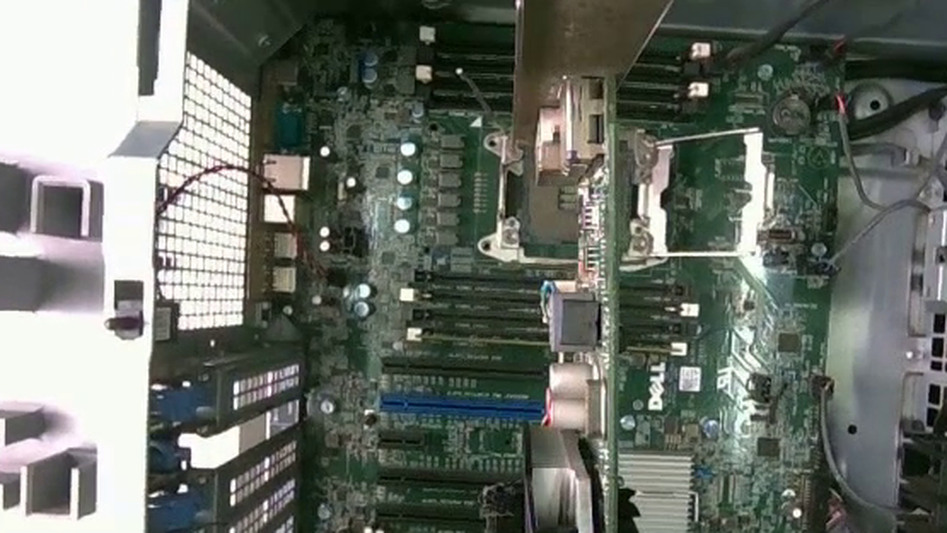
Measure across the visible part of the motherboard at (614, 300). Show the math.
Physical size: about 29.9 cm
Edge pixels: (276, 297), (827, 302)
Size in the image = sqrt((827 - 276)^2 + (302 - 297)^2) = 551 px
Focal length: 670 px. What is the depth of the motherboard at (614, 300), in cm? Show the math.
Distance = focal length * physical size / size in the image = 670 * 29.9 / 551 = 36.4 cm
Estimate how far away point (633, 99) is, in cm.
36.2
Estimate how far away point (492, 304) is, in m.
0.365
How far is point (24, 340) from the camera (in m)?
0.383
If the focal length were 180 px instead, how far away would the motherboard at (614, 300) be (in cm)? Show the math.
Distance = focal length * physical size / size in the image = 180 * 29.9 / 551 = 9.8 cm
